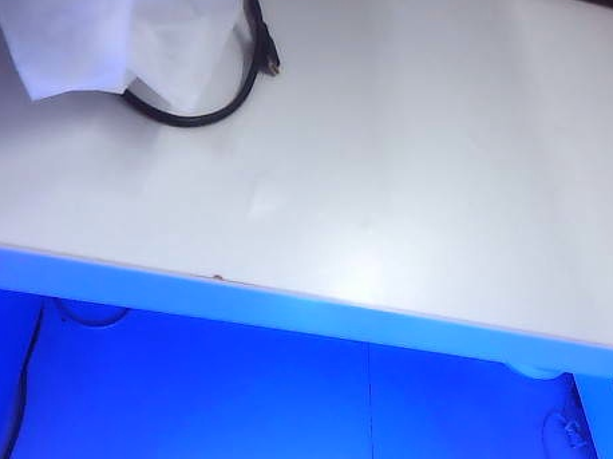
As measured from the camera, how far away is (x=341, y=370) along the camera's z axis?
38.7 centimetres

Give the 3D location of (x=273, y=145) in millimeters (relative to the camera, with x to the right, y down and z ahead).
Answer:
(-15, -38, 276)

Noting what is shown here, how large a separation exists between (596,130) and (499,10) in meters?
0.12

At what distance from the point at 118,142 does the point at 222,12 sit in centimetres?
11.2

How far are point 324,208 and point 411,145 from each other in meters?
0.07

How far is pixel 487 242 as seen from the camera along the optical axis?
279 mm

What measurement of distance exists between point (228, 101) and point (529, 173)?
16.2 cm

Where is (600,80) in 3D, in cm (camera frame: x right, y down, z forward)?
(20.2, -10.3, 41.0)

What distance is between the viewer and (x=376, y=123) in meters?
0.31

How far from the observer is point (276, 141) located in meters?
0.28

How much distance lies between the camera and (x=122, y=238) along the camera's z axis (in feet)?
0.74

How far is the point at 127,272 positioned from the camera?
0.22 m

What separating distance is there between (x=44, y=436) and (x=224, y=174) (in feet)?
0.57

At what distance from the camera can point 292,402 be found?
0.37 m

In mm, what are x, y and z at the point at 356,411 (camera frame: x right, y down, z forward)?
(31, 113, 373)

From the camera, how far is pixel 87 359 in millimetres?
351

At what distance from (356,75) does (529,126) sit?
0.11 m

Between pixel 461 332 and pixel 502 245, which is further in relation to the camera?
pixel 502 245

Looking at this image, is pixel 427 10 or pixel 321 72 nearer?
pixel 321 72

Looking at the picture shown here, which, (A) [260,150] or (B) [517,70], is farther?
(B) [517,70]

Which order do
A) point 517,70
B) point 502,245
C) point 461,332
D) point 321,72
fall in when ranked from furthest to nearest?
1. point 517,70
2. point 321,72
3. point 502,245
4. point 461,332

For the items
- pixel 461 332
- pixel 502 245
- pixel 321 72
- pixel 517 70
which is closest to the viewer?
pixel 461 332

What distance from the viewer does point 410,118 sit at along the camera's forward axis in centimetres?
31.9
